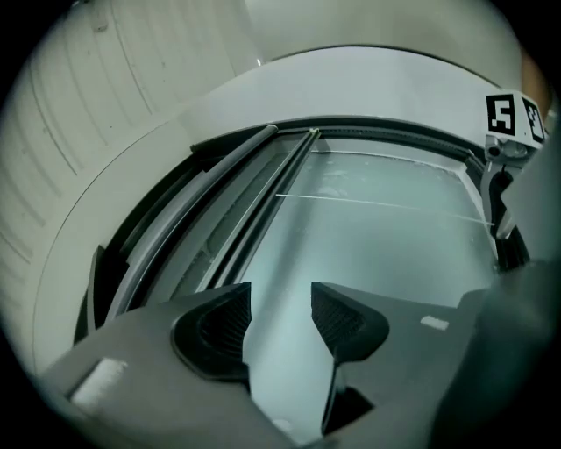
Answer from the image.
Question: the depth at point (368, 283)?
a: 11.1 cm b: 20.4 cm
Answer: b

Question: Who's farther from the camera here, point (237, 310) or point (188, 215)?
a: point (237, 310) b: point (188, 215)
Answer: b

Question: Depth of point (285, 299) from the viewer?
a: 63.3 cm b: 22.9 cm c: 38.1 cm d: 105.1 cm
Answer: b

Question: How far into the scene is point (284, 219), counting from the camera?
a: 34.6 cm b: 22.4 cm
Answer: a

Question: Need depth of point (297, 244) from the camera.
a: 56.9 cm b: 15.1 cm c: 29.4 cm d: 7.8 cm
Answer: c

